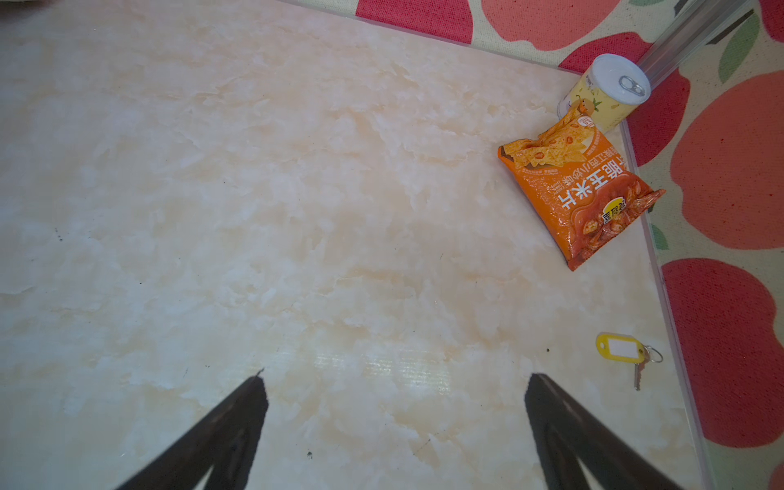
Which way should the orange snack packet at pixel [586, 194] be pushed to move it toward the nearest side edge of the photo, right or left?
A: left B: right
B
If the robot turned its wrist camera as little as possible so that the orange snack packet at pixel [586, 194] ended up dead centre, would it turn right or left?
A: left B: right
B
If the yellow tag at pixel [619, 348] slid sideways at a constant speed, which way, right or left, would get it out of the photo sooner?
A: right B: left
A
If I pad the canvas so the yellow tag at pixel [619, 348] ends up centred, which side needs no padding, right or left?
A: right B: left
B
